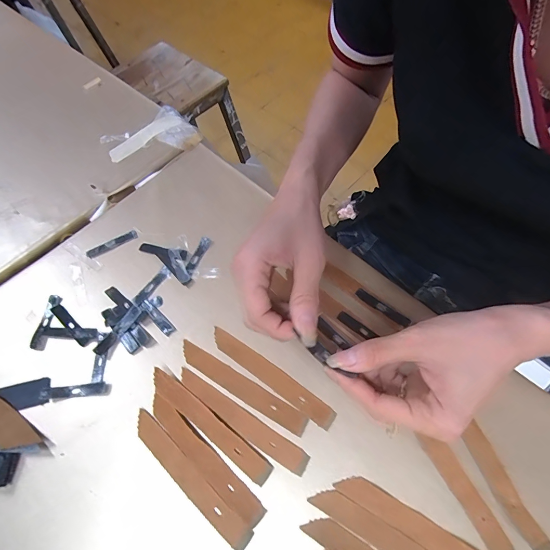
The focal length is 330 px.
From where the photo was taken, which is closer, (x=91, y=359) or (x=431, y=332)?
(x=431, y=332)

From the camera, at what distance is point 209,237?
353 mm

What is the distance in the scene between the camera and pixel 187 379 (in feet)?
0.938

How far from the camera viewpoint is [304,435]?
26.5 cm

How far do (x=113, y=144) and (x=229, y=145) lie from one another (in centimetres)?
108.7

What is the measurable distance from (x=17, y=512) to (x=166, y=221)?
274 millimetres

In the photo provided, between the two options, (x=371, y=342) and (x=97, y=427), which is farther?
(x=97, y=427)

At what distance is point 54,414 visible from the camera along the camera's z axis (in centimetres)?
27.9

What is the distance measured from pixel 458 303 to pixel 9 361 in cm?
43.0

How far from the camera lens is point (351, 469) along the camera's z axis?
0.832 ft

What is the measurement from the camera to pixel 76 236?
0.361m

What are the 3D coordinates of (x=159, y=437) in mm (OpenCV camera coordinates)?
(-92, 130, 267)

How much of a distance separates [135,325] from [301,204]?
0.615 ft

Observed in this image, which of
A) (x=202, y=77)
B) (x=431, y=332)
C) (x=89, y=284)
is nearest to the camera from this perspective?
(x=431, y=332)

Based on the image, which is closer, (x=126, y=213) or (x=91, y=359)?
(x=91, y=359)

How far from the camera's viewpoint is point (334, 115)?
336mm

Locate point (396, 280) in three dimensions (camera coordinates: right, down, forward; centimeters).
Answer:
(13.6, 0.7, 37.4)

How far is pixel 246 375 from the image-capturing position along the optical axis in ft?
0.950

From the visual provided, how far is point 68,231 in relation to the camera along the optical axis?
0.372 m

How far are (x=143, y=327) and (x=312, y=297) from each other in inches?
6.61

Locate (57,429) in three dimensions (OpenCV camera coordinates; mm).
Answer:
(-178, 126, 274)

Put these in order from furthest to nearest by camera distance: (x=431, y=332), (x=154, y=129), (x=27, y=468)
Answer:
(x=154, y=129) → (x=27, y=468) → (x=431, y=332)

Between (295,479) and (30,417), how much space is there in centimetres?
22.4
